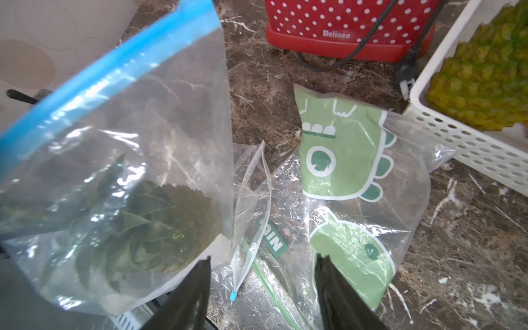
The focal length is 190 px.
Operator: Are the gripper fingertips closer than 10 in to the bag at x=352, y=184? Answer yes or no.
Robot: Yes
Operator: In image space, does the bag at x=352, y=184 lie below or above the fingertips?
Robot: Above
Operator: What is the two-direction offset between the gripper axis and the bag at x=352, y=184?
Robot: Right 4.5 in, down 1.7 in
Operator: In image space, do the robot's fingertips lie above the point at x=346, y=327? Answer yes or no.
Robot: Yes
